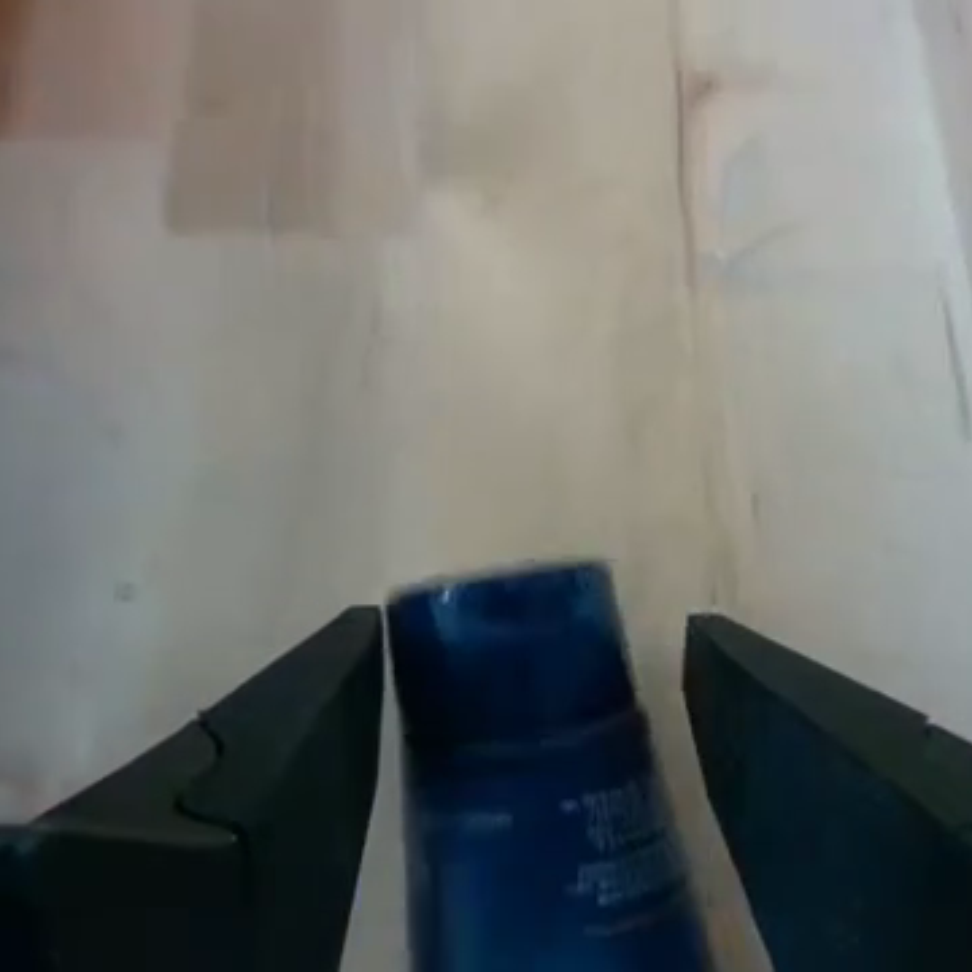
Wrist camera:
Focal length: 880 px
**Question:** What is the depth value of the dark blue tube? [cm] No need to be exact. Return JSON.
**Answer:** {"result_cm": 10}

